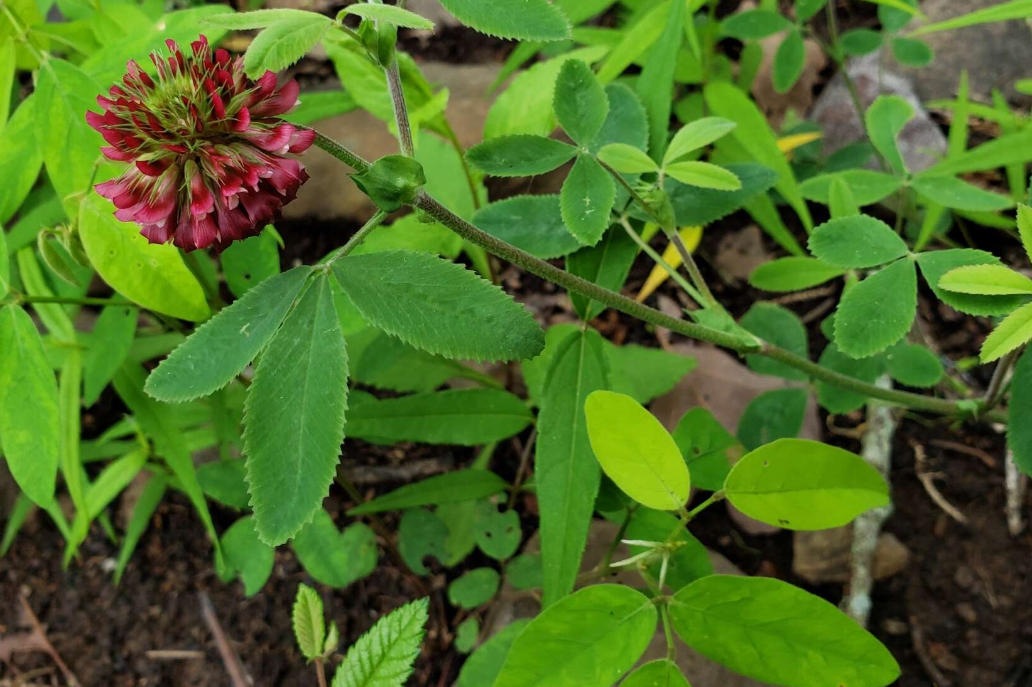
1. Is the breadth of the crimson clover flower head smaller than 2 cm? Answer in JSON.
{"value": false}
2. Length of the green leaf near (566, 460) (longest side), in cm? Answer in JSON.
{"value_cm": 5.5}
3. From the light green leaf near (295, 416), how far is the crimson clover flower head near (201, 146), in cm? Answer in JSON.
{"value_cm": 4.9}
